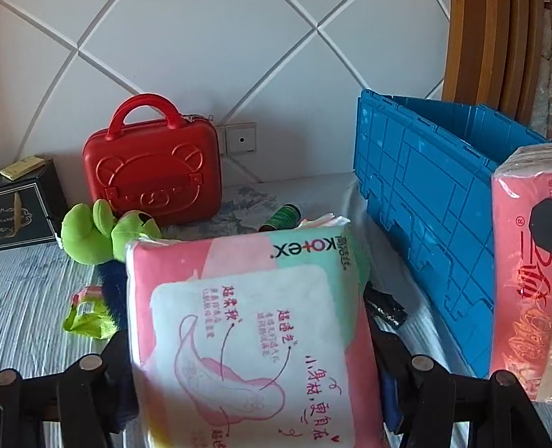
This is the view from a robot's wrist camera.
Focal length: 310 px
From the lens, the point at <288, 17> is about 0.615 m away.
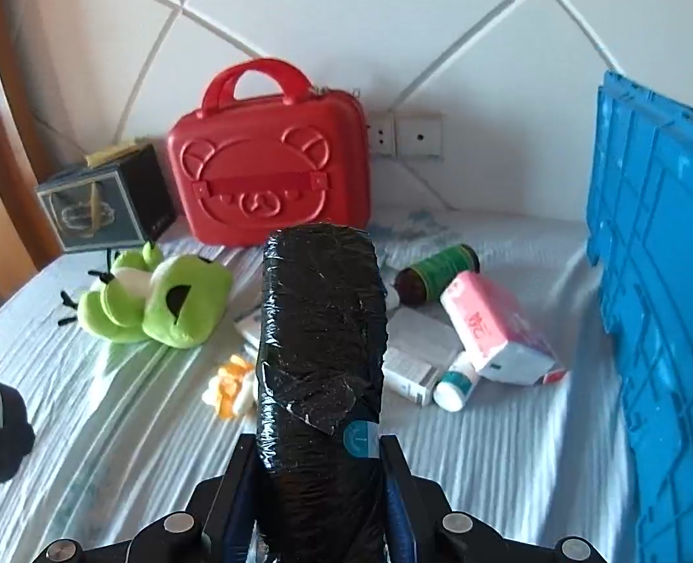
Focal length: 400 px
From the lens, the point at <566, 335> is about 0.417 m away.
